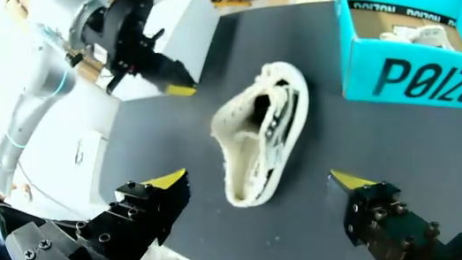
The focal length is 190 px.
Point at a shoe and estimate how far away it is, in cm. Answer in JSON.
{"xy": [263, 129], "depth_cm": 23.8}
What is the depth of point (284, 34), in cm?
43.8
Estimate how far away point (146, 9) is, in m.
0.165
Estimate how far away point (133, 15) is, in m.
0.149
